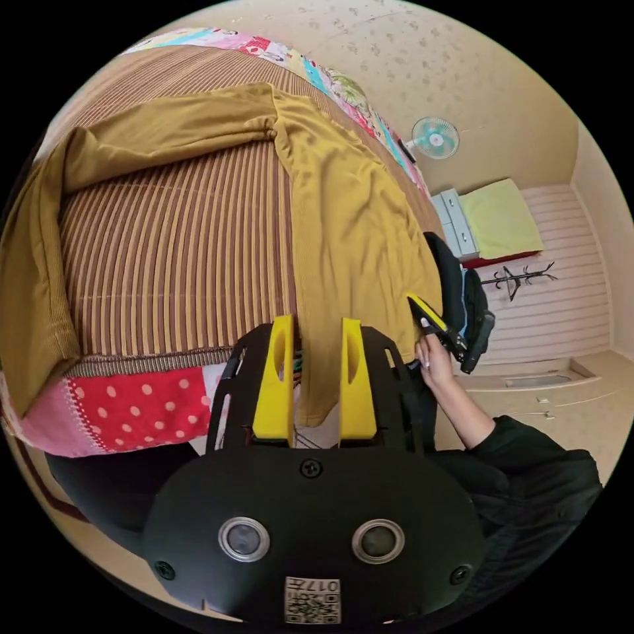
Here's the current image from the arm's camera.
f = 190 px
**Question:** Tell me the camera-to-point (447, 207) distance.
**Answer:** ~97.7 in

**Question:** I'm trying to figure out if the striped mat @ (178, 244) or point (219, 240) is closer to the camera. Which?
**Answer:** the striped mat @ (178, 244)

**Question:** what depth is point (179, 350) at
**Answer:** ~6.9 in

